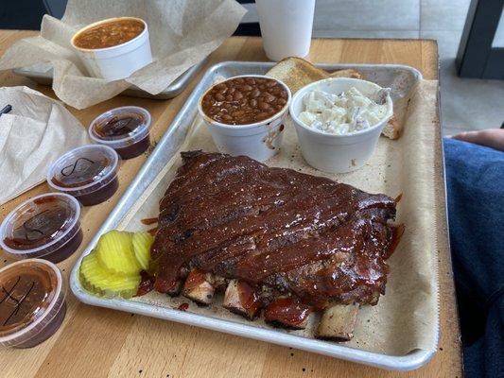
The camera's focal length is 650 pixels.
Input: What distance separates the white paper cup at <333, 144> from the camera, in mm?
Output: The camera is 709 mm from the white paper cup at <333, 144>.
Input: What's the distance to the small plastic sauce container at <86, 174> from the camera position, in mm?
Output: Looks like 745 mm.
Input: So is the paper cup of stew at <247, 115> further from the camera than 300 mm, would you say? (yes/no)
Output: Yes.
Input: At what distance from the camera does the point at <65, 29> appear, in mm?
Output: 939 mm.
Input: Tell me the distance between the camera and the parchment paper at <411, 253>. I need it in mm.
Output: Depth: 621 mm.
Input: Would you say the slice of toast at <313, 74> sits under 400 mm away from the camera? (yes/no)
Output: No.
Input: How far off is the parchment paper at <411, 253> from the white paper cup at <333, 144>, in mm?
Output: I get 155 mm.
